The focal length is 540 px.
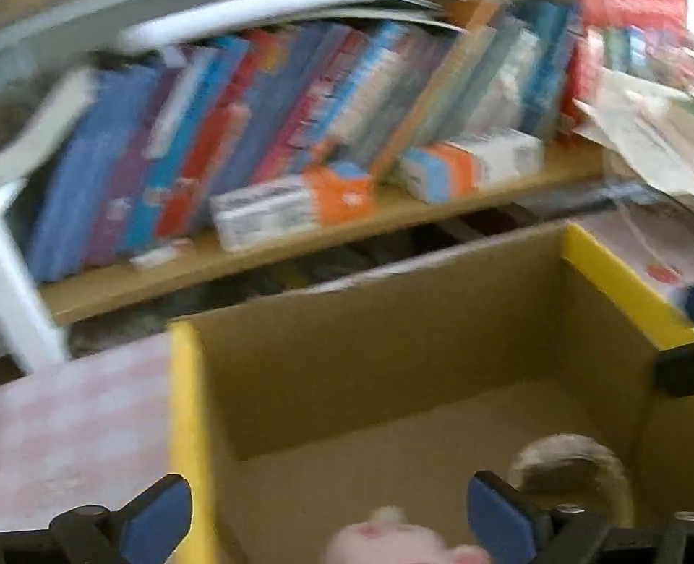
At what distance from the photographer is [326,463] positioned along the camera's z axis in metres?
0.314

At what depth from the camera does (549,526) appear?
0.093m

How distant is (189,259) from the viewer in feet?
1.601

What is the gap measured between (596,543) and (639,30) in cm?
72.5

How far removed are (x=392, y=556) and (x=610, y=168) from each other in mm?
506

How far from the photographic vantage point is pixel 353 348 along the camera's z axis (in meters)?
0.299

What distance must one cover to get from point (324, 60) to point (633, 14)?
0.419 m

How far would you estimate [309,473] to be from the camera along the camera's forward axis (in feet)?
1.012

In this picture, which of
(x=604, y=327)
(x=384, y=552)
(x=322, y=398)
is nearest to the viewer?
(x=384, y=552)

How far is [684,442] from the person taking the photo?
213 mm

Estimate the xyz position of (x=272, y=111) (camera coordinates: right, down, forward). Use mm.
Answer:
(-70, -164, 494)

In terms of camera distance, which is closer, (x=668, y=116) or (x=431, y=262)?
(x=431, y=262)

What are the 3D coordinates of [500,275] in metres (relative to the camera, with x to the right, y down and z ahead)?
(0.087, -0.005, 0.298)

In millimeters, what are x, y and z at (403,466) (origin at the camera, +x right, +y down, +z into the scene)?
(34, 108, 305)

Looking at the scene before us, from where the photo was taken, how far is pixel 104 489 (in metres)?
0.322

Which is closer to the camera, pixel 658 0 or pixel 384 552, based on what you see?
pixel 384 552

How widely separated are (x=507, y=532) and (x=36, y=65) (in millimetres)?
698

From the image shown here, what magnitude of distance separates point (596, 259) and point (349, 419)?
0.174 meters

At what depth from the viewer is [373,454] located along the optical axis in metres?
0.315

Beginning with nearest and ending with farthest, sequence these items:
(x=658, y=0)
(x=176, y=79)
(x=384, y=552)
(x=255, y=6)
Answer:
(x=384, y=552) → (x=255, y=6) → (x=176, y=79) → (x=658, y=0)

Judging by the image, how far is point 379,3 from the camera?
0.483m

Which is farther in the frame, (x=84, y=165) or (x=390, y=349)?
(x=84, y=165)

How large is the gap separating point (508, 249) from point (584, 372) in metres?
0.090
